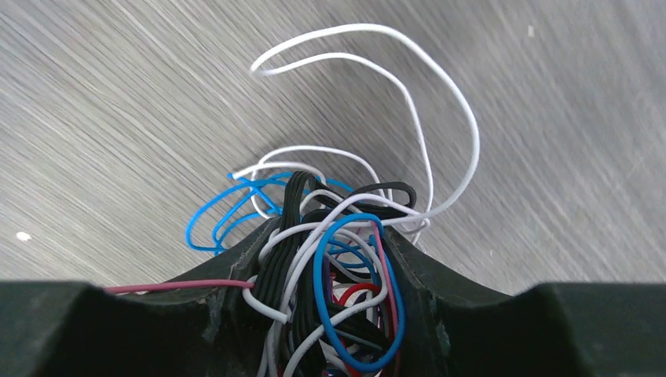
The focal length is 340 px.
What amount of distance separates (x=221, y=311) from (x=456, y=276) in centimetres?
5.7

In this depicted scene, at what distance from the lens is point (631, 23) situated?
5.61 inches

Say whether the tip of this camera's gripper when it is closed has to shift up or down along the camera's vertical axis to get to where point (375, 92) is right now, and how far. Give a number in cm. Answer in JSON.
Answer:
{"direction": "up", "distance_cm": 6.0}

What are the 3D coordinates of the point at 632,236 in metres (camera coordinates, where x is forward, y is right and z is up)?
(0.184, 0.163, -0.026)

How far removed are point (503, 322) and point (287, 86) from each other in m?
0.130

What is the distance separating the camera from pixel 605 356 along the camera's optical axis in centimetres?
3.0

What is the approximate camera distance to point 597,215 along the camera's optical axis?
0.584ft

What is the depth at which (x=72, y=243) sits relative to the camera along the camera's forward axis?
0.580 ft

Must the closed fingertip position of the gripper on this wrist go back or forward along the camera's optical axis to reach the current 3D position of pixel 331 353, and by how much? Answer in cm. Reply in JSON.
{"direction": "back", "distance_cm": 5.3}

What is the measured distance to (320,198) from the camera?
0.148 meters

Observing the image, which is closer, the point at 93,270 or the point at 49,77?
the point at 49,77

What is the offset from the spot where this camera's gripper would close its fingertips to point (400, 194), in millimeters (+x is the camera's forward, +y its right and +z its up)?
(23, 36, 14)

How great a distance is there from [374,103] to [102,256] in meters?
0.163

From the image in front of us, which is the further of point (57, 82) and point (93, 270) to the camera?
point (93, 270)

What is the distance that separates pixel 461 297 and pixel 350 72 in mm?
109

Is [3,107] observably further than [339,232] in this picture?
Yes

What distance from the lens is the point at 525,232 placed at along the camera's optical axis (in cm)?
18.1

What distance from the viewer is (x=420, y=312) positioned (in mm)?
71

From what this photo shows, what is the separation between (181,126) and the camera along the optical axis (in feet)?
0.508

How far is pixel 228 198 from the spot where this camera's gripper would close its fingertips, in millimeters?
55

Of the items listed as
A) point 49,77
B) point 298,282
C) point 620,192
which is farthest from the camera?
point 620,192

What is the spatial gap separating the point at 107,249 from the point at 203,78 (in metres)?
0.107

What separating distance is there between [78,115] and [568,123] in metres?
0.226

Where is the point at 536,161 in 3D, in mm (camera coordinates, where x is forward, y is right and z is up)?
(166, 99, 14)

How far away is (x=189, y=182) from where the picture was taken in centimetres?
16.5

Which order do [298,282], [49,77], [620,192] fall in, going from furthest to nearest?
1. [620,192]
2. [49,77]
3. [298,282]

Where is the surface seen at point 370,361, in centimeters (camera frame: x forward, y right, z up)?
(10.0, 1.0, -5.1)
